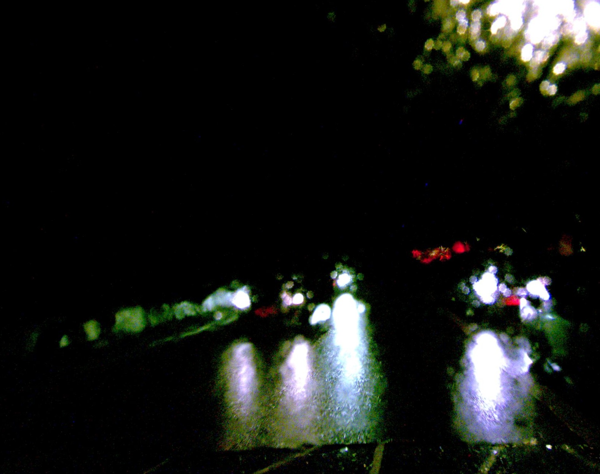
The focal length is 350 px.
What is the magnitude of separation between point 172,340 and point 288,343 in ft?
8.64

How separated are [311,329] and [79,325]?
15.2 ft

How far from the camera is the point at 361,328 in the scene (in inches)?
349

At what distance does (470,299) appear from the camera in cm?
816

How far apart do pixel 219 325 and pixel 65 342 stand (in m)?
3.70

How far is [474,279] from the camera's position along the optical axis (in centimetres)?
885

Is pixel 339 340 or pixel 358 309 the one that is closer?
pixel 339 340

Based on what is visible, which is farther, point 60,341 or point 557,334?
point 60,341

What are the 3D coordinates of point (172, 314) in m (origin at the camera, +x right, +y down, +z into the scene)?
(-3.32, 2.11, 10.37)

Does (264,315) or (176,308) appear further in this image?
(176,308)

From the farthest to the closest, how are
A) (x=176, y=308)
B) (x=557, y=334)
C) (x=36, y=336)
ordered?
(x=176, y=308), (x=36, y=336), (x=557, y=334)

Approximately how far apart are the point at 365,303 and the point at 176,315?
6.97 metres

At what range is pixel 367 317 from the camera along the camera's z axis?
34.9 feet

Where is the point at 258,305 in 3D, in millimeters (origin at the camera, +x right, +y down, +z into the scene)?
(-934, 1613, 8581)

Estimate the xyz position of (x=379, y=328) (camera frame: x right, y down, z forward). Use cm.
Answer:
(202, 236, 887)

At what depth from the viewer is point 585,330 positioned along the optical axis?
3103 mm

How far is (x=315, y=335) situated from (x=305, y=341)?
0.64m

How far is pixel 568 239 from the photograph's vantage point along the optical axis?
25.8 m

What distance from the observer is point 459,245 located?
28794 mm

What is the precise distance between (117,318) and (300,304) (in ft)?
12.6

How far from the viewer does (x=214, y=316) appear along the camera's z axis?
11.7 metres

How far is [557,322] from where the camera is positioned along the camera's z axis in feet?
12.4

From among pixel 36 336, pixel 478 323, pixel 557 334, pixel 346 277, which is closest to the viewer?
pixel 557 334
